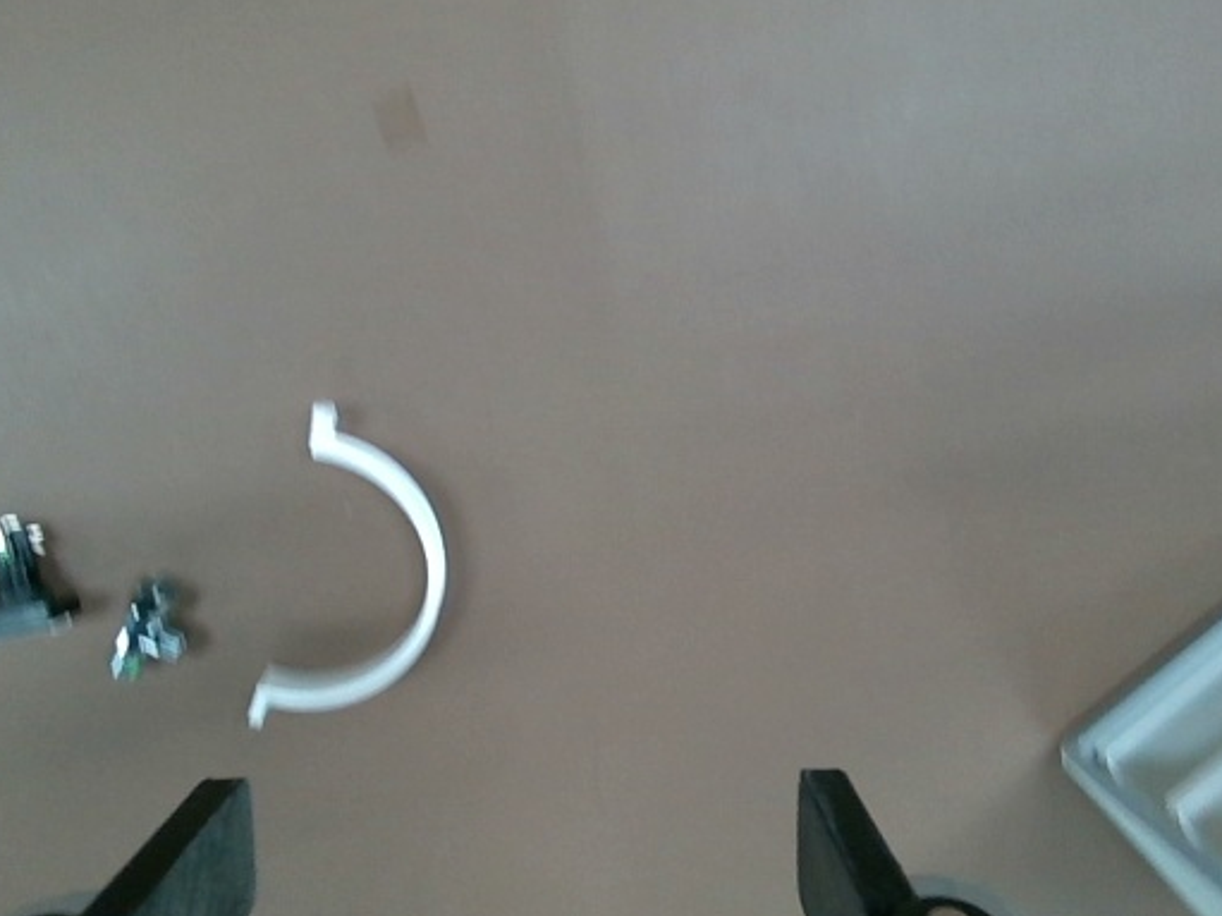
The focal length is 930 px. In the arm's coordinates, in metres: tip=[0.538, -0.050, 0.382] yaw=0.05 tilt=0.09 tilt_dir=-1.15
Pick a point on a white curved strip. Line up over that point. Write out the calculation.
White curved strip: at (285, 687)
Spot straight below the gripper: (548, 437)
Error right in the picture ≈ -0.160 m
Error up in the picture ≈ -0.144 m
Picture right, in the arm's axes = (cos(yaw), sin(yaw)) = (cos(0.05), sin(0.05)) = (0.999, 0.050)
Picture up, in the arm's axes = (-sin(yaw), cos(yaw)) = (-0.050, 0.999)
Move = error right × picture right + error up × picture up = -0.160 × (0.999, 0.050) + (-0.144) × (-0.050, 0.999) = (-0.153, -0.152) m
New position = tip + move = (0.538, -0.050) + (-0.153, -0.152) = (0.385, -0.202) m
Distance to move = √((-0.153)² + (-0.152)²) = 0.216 m
Lined up before moving (within 0.02 m)? 0.216 ≥ 0.02, so no
